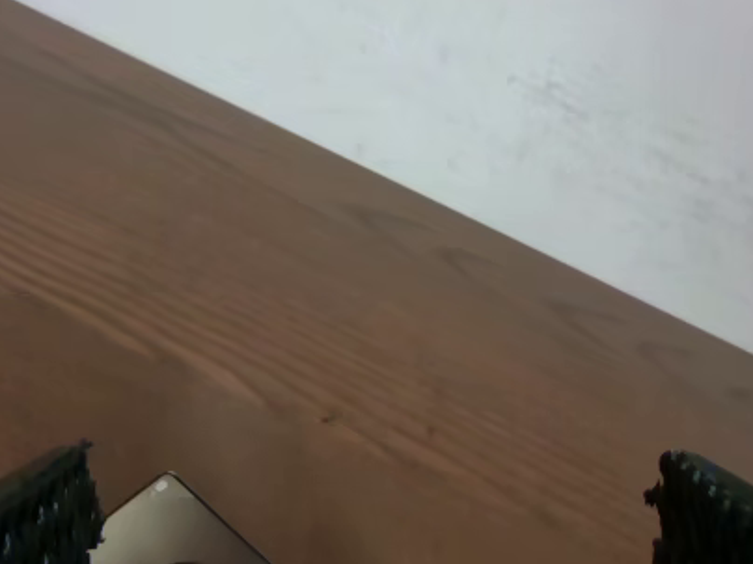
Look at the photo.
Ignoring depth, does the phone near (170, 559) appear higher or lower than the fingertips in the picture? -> Lower.
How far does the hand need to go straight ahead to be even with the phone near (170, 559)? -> 0.084 meters.
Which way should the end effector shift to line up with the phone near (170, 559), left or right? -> Left.
